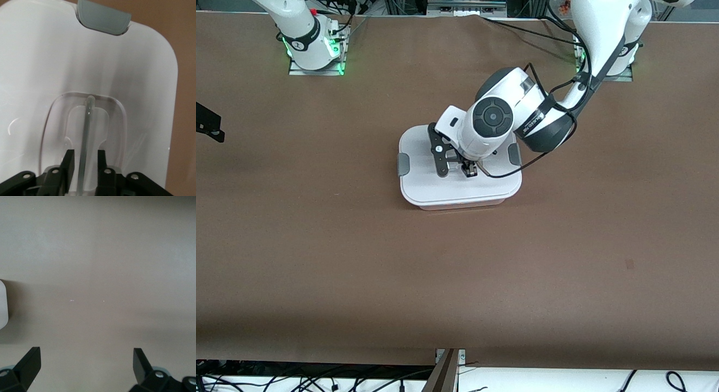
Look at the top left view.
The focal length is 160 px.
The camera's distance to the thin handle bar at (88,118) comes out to 20 cm.
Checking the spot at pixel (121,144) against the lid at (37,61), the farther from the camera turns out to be the spot at pixel (121,144).
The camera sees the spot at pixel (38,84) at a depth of 19 cm.
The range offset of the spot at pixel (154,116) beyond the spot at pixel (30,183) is 15 cm.
